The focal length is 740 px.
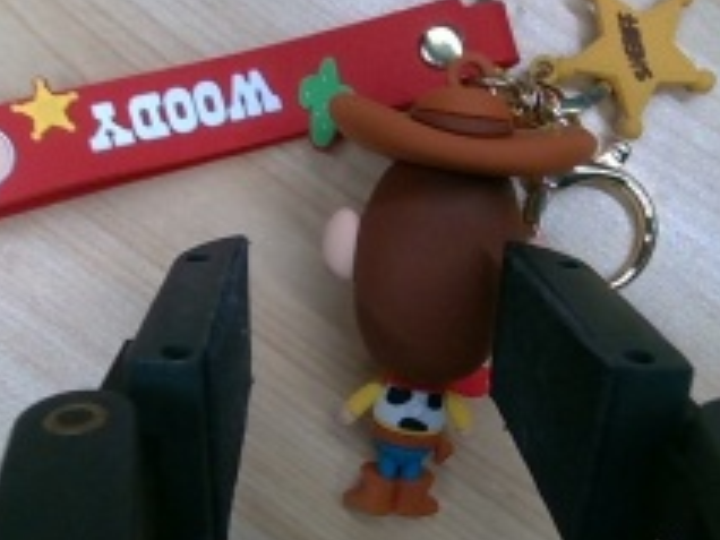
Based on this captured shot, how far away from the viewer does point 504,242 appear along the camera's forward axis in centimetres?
9.7

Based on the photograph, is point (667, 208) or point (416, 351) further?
point (667, 208)

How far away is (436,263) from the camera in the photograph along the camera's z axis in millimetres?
95

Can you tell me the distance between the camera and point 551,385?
0.271 feet

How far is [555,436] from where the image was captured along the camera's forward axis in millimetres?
82

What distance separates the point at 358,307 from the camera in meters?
0.113

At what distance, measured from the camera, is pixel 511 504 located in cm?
13.4

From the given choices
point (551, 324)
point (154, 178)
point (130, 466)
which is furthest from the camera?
point (154, 178)

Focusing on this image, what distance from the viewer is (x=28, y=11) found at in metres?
0.129

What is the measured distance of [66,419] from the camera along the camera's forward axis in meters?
0.068

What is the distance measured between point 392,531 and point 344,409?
0.084 ft

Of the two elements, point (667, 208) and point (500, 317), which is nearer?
point (500, 317)

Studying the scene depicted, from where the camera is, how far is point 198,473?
2.91 inches

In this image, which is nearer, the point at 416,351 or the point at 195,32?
the point at 416,351

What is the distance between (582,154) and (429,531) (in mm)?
75

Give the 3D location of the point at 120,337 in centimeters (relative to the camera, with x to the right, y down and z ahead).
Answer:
(-4.2, 1.2, 12.8)

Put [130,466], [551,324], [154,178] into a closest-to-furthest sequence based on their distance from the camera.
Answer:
[130,466]
[551,324]
[154,178]

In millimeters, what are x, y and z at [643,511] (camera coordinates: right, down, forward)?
(29, 24, 76)

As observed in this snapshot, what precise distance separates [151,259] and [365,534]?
0.062m

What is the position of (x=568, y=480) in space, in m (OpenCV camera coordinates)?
(0.022, 0.022, 0.079)

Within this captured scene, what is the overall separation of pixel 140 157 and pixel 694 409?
90 millimetres

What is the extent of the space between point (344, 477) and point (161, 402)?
0.066m

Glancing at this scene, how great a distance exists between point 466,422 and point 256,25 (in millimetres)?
79
